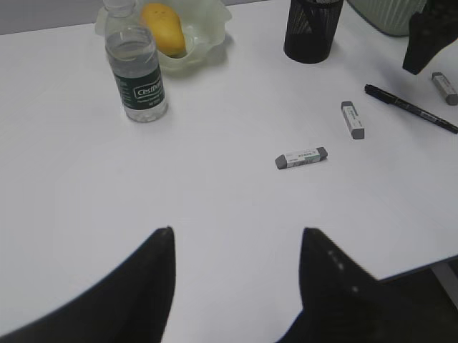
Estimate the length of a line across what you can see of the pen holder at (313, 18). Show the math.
True size ≈ 7.4 cm
Edge pixels: (287, 25), (334, 33)
Size in the image = √((334 - 287)² + (33 - 25)²) = 48 px
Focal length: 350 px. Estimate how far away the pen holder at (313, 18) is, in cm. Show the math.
Depth = focal length · true size / size in the image = 350 · 7.4 / 48 = 54.0 cm
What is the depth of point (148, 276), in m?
0.089
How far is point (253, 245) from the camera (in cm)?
37.0
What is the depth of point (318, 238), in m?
0.108
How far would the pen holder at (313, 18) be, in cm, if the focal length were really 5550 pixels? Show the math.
Depth = focal length · true size / size in the image = 5550 · 7.4 / 48 = 855.6 cm
